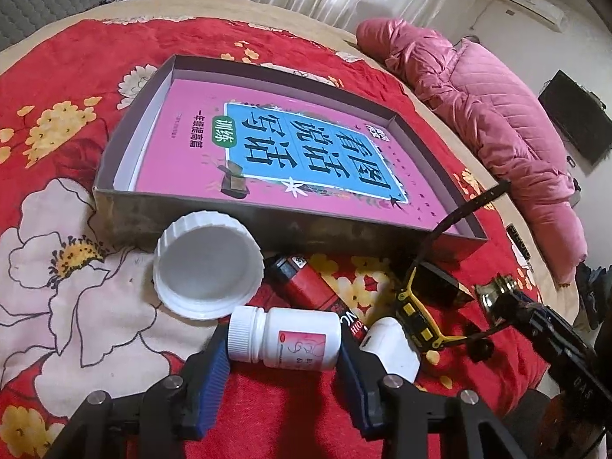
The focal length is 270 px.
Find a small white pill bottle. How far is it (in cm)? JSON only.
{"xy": [287, 338], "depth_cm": 10.2}
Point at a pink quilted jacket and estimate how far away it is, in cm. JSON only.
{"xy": [466, 86], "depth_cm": 61.0}
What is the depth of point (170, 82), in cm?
21.3
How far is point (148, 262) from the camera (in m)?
0.121
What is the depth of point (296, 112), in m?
0.254
